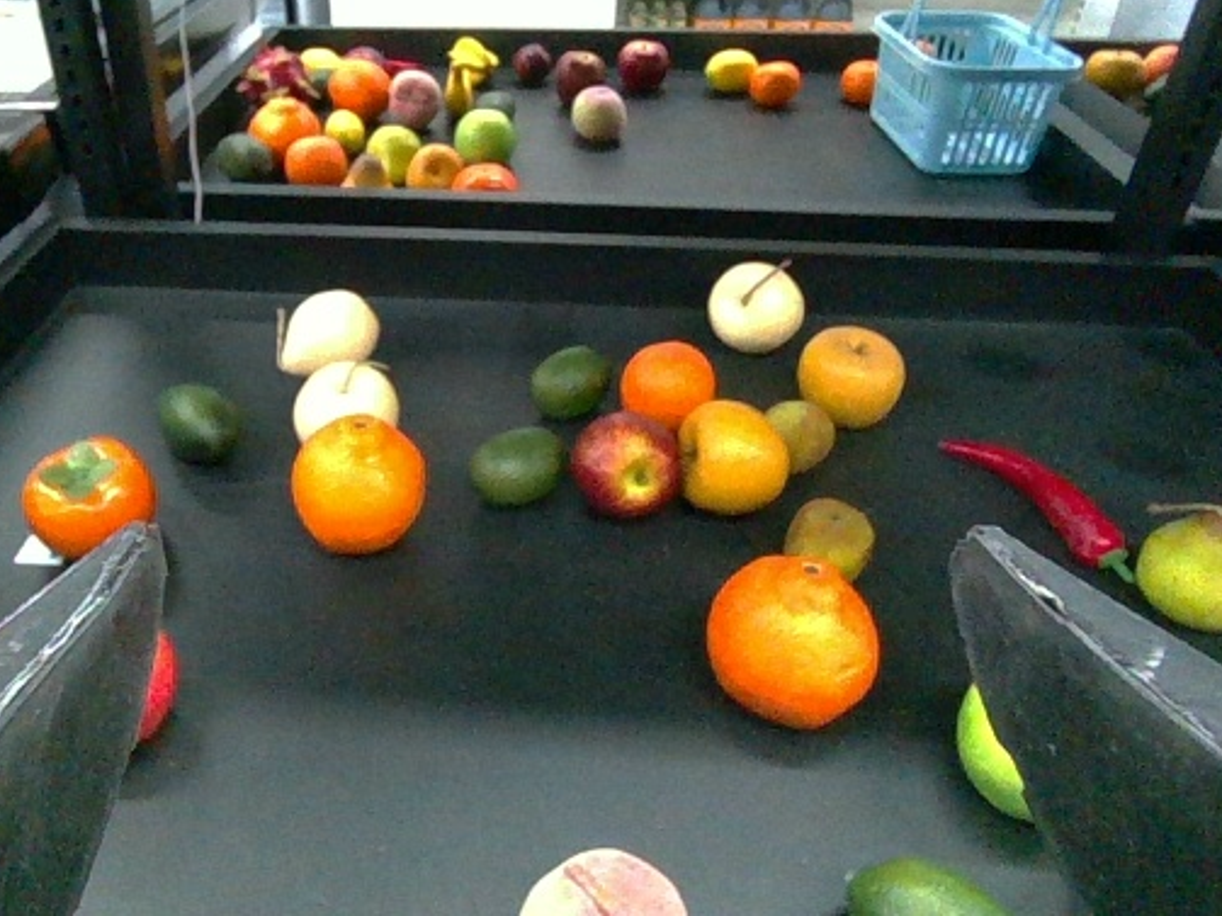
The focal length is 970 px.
Does the apple at (625, 462) measure wider than 0.1m across?
[A] No
[B] Yes
A

Give me the direct distance from the persimmon at (86, 492) to the red chilli at (1041, 496).
[A] 0.708m
[B] 1.551m
[C] 3.402m
A

At what distance from the camera does the apple at (625, 462) appear?
[A] 0.711m
[B] 0.330m
A

If I'm looking through this camera, how far away is the red chilli at (1041, 496)?
[A] 0.351m
[B] 1.527m
[C] 0.733m
C

